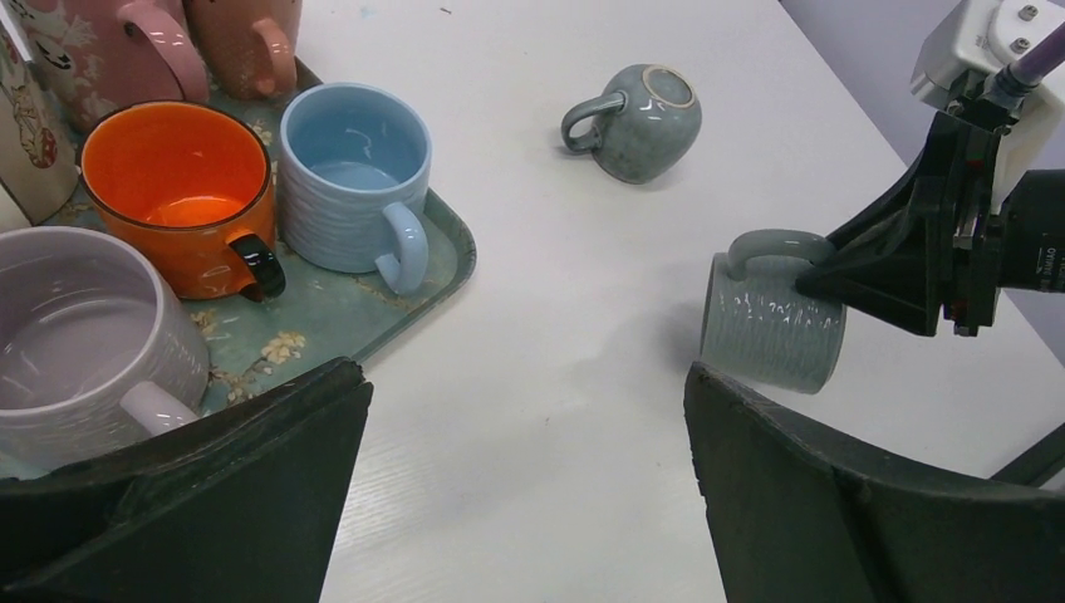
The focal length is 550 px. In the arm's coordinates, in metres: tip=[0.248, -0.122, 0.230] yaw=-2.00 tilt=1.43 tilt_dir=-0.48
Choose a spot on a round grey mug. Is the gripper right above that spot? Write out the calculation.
Round grey mug: pixel (64, 275)
Spot straight below the gripper: (414, 507)
Offset right in the image ≈ -0.198 m
Offset up in the image ≈ 0.092 m
Image right, in the arm's axes = (cos(yaw), sin(yaw)) = (cos(-2.00), sin(-2.00)) = (-0.416, -0.909)
Image up, in the arm's axes = (-sin(yaw), cos(yaw)) = (0.909, -0.416)
Move = offset right × image right + offset up × image up = -0.198 × (-0.416, -0.909) + 0.092 × (0.909, -0.416) = (0.166, 0.142) m
Goal = tip + move = (0.248, -0.122) + (0.166, 0.142) = (0.414, 0.020) m
Length of the move = √(0.166² + 0.142²) = 0.218 m
Lined up (within 0.02 m)? 0.218 ≥ 0.02, so no
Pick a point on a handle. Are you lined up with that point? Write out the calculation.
Handle: pixel (401, 269)
Spot straight below the gripper: (414, 507)
Offset right in the image ≈ -0.032 m
Offset up in the image ≈ 0.132 m
Image right, in the arm's axes = (cos(yaw), sin(yaw)) = (cos(-2.00), sin(-2.00)) = (-0.416, -0.909)
Image up, in the arm's axes = (-sin(yaw), cos(yaw)) = (0.909, -0.416)
Move = offset right × image right + offset up × image up = -0.032 × (-0.416, -0.909) + 0.132 × (0.909, -0.416) = (0.133, -0.026) m
Goal = tip + move = (0.248, -0.122) + (0.133, -0.026) = (0.381, -0.148) m
Length of the move = √(0.133² + (-0.026)²) = 0.136 m
Lined up (within 0.02 m)? 0.136 ≥ 0.02, so no
